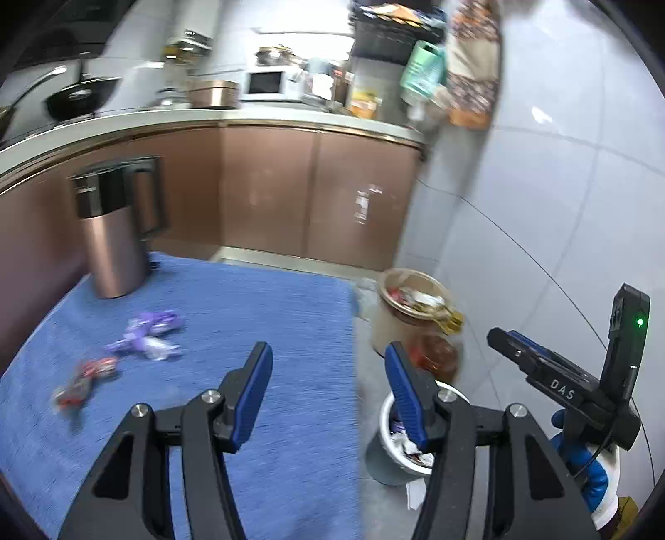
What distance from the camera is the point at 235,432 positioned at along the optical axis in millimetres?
65

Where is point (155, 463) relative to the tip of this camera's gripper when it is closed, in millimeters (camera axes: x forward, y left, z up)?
(-82, 53, -22)

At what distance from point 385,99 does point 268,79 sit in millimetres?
743

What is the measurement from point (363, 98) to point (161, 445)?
1.64 m

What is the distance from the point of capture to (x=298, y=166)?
104.4 centimetres

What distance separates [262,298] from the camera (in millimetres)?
431

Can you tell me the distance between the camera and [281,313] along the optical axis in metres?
0.41

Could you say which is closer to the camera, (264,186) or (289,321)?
(289,321)

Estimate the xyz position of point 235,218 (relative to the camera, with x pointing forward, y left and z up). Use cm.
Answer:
(120.4, 47.2, 31.2)

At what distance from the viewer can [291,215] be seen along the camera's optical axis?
117.5 centimetres

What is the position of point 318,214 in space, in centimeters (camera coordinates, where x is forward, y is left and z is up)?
(116.0, 4.9, 30.6)

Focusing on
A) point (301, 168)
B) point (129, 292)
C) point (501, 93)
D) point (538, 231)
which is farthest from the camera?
point (301, 168)

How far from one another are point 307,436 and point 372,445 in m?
0.44

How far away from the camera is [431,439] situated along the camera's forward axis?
6.3 cm

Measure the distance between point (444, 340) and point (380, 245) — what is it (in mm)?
611

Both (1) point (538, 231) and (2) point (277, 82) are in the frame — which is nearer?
(1) point (538, 231)

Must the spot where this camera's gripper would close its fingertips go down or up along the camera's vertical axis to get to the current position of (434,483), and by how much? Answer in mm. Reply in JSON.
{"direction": "down", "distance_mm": 18}

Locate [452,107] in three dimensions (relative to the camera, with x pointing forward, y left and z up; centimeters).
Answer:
(60.0, -39.1, 54.5)

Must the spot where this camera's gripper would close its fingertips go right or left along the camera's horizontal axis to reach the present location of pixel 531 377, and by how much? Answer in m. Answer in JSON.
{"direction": "right", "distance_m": 0.150}

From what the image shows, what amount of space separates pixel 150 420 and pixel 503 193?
2.698ft

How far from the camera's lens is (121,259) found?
34.7 centimetres

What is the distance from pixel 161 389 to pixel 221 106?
148.3 cm

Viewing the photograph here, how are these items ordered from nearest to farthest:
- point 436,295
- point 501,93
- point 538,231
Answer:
point 538,231 → point 501,93 → point 436,295

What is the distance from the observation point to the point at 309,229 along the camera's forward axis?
1211mm

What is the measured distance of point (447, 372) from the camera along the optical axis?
27.10 inches

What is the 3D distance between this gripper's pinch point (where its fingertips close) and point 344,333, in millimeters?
262

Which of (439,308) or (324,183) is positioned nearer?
(439,308)
